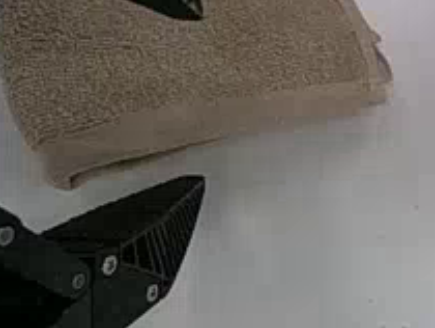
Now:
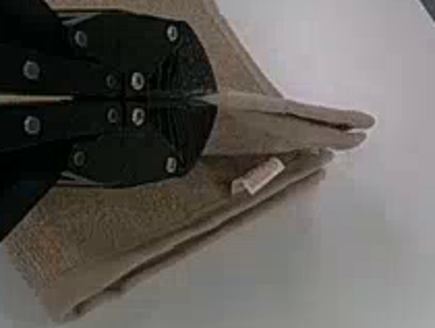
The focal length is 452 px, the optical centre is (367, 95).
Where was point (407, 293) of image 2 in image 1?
out of view
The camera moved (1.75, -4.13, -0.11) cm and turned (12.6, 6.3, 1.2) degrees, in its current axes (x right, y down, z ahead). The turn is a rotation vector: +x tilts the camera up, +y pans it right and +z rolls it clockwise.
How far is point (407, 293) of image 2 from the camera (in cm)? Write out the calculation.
Same point in image 1: out of view, so can't triangulate
Depth by eye: about 27.4 cm
